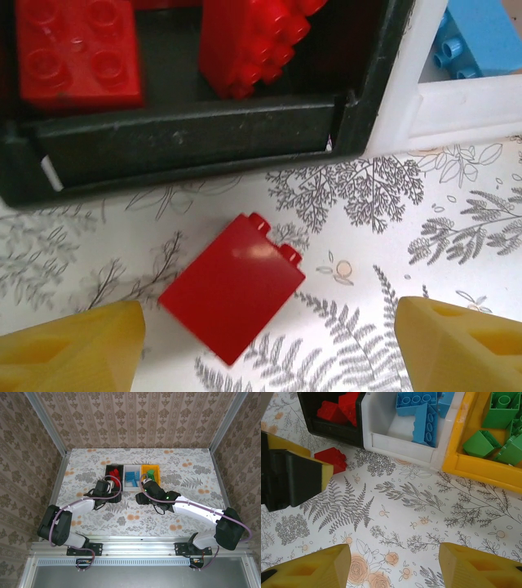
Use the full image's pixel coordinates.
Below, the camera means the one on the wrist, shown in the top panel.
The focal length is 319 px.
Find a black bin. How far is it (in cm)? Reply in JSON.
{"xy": [196, 147], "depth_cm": 10.0}
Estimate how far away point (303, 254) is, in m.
0.142
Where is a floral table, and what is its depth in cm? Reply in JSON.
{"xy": [457, 228], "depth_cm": 16.3}
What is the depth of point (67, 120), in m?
0.085
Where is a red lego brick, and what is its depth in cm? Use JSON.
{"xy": [233, 287], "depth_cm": 10.2}
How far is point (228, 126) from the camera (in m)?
0.099
